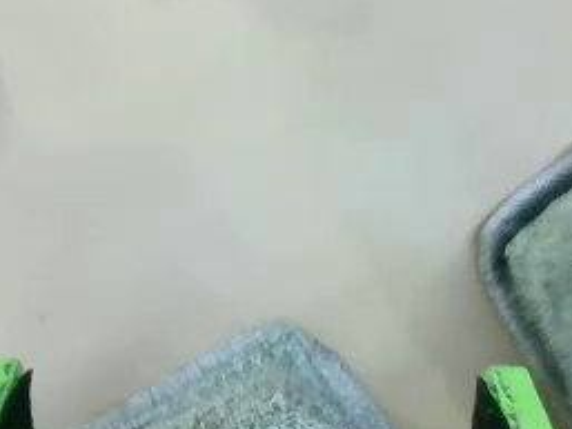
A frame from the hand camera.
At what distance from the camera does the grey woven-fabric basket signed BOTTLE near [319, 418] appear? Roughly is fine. About 16cm.
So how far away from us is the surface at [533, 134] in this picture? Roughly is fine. About 26cm.
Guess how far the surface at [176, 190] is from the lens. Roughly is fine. About 27cm.
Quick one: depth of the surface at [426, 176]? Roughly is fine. About 27cm.
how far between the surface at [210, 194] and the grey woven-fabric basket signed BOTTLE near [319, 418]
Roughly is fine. About 12cm.
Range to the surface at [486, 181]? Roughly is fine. About 26cm.
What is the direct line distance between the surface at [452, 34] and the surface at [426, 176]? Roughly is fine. About 5cm.
